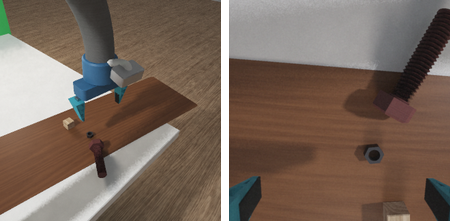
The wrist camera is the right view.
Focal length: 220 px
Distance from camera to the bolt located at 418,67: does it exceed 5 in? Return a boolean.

true

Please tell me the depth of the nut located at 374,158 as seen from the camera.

Its depth is about 8.1 in.

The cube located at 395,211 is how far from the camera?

It's about 8.0 in away.

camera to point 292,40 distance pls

The camera is 7.5 in from point 292,40.

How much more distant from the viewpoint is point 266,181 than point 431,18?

1.1 in, approximately.

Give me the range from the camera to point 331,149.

The depth is 8.2 in.

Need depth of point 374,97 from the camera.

Roughly 7.8 in from the viewpoint.

